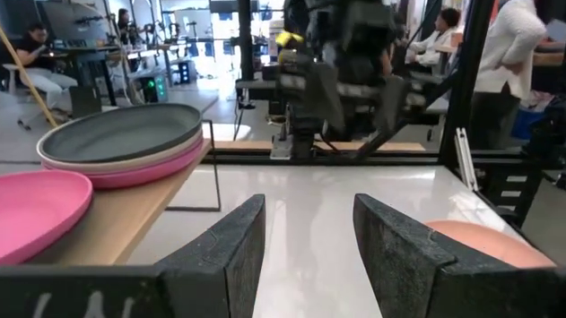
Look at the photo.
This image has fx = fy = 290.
* **point (84,127) distance from lens:** 399 mm.
* **farther from viewpoint point (544,156) vs point (150,35):** Point (150,35).
* **farther item, point (70,68) vs point (343,289):** Point (70,68).
* **point (91,257) camera depth:** 241 mm.
* **true distance point (36,63) to point (84,127):** 4058 mm.
